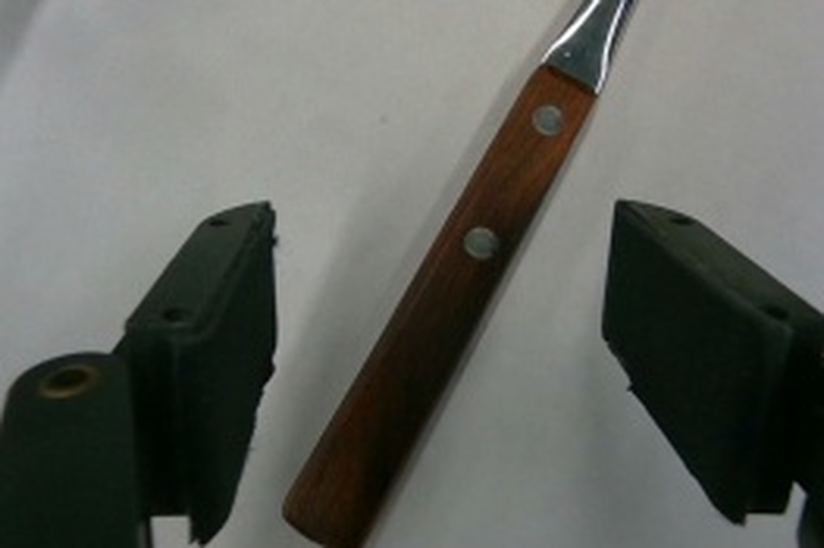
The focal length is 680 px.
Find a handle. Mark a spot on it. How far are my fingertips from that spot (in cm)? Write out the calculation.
Where the fingertips would meet: pixel (445, 249), depth ≈ 11.4 cm
Handle: pixel (368, 443), depth ≈ 12.3 cm
Forward = object depth - fingertip depth = 12.3 - 11.4 = 0.9 cm
Right of the fingertips ≈ -1.3 cm
Down from the fingertips ≈ 3.6 cm
Straight-line distance = sqrt(forward^2 + right^2 + down^2) = sqrt(0.9^2 + (-1.3)^2 + 3.6^2) = 3.9 cm
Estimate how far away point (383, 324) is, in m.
0.134
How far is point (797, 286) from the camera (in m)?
0.135
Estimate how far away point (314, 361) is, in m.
0.133
